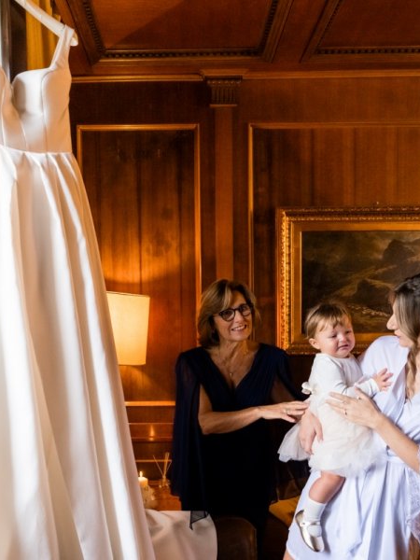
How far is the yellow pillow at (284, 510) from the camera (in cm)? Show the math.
Edge pixels: (288, 498), (288, 526)
True size ≈ 15.5 cm
Apparent size = 526 − 498 = 28 px
Focal length ≈ 510 px
Distance = focal length × true size ÷ apparent size = 510 × 15.5 ÷ 28 = 282.3 cm
